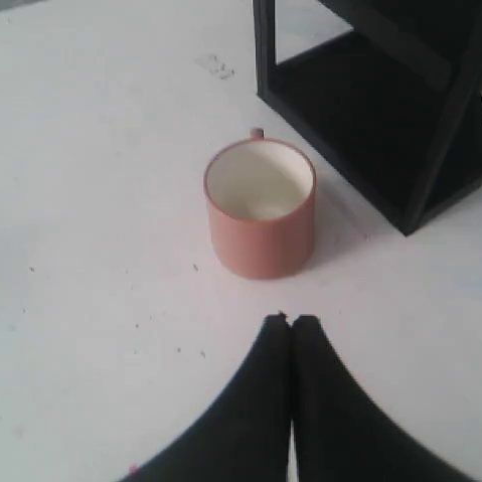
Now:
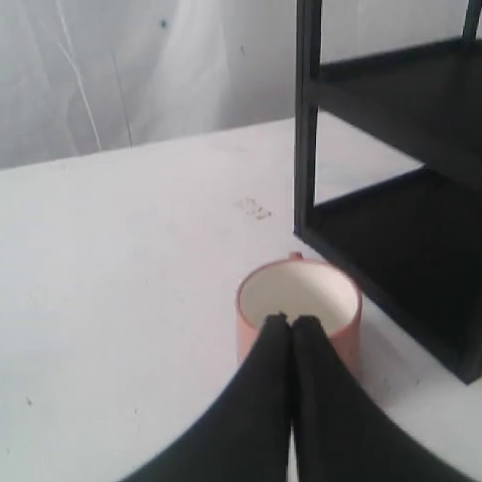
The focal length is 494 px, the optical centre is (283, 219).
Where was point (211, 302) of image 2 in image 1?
[182, 171]
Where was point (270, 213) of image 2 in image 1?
[233, 72]
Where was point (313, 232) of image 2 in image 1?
[275, 95]
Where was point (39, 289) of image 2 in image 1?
[15, 163]
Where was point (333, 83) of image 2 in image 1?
out of view
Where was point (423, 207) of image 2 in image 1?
[384, 61]
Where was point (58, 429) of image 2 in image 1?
[61, 291]
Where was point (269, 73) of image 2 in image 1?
out of view
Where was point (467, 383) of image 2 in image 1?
[406, 235]
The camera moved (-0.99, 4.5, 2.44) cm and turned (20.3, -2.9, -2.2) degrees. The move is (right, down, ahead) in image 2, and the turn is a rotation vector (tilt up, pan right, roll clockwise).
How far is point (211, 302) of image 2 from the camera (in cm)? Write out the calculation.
Match in image 1: (182, 171)
Lens distortion: small
Corrected for the turn = (182, 171) rotated by (-20.3, 2.9, 2.2) degrees = (204, 345)
Disparity in y = 345 − 302 = 43 px
Pixels from centre = 345 − 219 = 126 px
Depth = (focal length × move down − pixels from centre × move ahead) / disparity = (494 × 4.5 − 126 × 2.44) / 43 = (2223 − 307.44) / 43 = 1915.56 / 43 = 44.5 cm
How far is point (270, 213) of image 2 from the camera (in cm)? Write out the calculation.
Match in image 1: (233, 72)
Lens distortion: small
Corrected for the turn = (233, 72) rotated by (-20.3, 2.9, 2.2) degrees = (262, 250)
Disparity in y = 250 − 213 = 37 px
Pixels from centre = 250 − 219 = 31 px
Depth = (focal length × move down − pixels from centre × move ahead) / disparity = (494 × 4.5 − 31 × 2.44) / 37 = (2223 − 75.64) / 37 = 2147.36 / 37 = 58.0 cm
